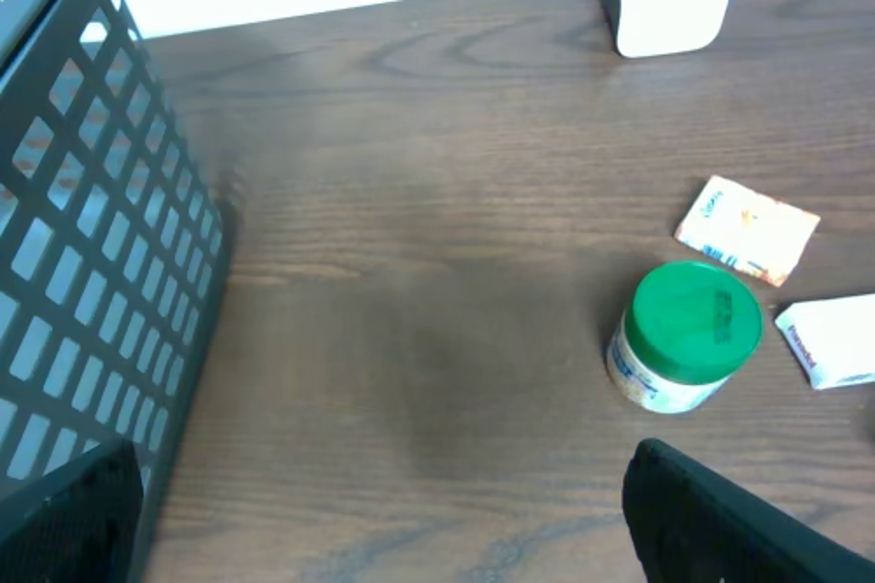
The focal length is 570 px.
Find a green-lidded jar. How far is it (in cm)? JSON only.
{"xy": [686, 337], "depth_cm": 30.4}
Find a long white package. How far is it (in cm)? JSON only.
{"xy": [858, 337], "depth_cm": 34.6}
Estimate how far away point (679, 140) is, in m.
0.466
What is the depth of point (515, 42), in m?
0.555
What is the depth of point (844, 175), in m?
0.426
